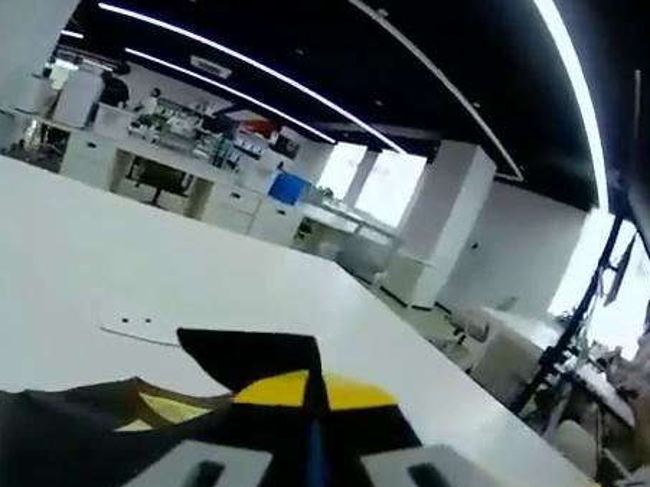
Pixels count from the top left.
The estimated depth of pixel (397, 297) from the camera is 440 cm.
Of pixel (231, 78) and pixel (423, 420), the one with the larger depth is pixel (231, 78).
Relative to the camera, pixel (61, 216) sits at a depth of 44 cm.
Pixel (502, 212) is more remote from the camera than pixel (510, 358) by 258 cm.
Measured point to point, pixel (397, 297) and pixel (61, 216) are 436 cm apart.
